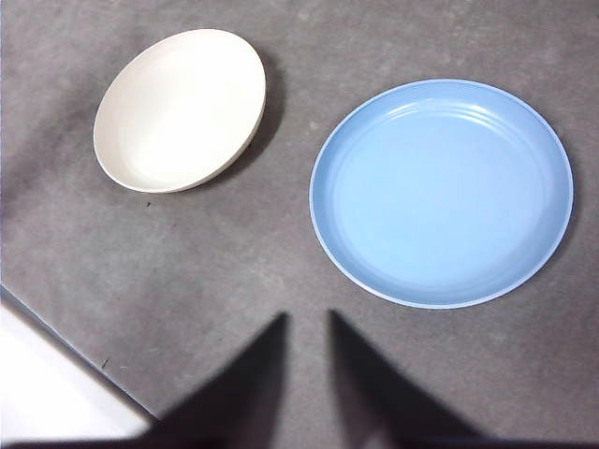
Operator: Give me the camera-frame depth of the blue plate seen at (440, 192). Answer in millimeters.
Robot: About 355 mm.
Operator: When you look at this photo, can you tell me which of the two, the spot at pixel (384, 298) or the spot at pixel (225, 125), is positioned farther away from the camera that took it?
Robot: The spot at pixel (225, 125).
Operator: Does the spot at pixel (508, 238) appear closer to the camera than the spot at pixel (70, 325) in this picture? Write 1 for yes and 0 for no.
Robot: 1
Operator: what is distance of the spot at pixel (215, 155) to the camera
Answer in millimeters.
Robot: About 429 mm.
